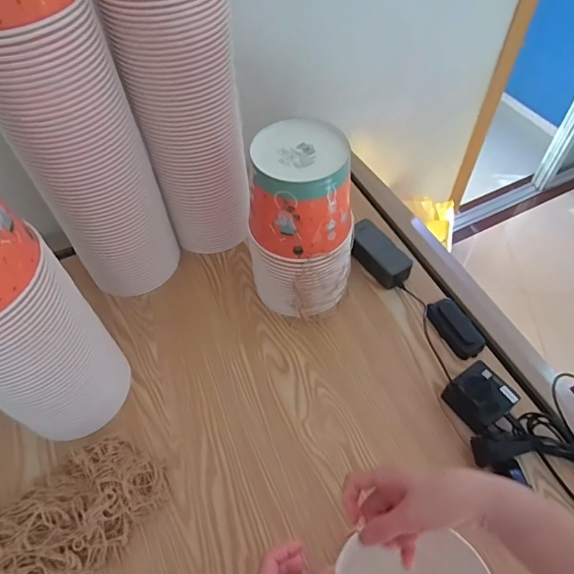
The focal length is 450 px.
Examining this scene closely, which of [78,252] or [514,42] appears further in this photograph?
[514,42]

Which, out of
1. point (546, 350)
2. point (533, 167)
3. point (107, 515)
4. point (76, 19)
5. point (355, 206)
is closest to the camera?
point (76, 19)

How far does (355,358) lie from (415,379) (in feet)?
0.326

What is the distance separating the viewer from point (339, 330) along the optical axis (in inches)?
29.84

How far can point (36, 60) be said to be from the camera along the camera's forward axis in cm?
47.8

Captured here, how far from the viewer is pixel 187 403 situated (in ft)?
2.281

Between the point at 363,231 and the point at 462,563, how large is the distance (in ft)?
1.692

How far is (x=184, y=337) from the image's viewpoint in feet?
2.502

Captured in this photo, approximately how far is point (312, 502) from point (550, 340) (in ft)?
4.802

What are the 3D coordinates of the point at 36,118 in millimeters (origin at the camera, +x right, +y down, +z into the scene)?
(-294, -197, 526)

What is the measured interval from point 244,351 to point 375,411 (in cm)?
23.0

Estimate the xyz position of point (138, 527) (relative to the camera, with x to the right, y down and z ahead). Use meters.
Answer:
(-0.194, 0.313, 0.584)

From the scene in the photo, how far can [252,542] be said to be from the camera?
58.1 centimetres

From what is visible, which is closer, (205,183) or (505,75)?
(205,183)

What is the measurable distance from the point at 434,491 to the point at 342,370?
354 millimetres

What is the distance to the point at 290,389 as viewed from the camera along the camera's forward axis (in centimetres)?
70.2

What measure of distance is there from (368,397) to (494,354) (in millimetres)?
219

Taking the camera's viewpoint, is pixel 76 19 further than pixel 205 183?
No

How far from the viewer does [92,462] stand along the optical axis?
0.603 meters

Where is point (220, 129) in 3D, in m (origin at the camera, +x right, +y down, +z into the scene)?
(-0.102, -0.242, 0.690)

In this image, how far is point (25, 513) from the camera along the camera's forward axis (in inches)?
22.04

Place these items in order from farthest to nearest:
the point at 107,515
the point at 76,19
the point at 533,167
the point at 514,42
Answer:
1. the point at 533,167
2. the point at 514,42
3. the point at 107,515
4. the point at 76,19

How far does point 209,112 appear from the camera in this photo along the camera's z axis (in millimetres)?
664
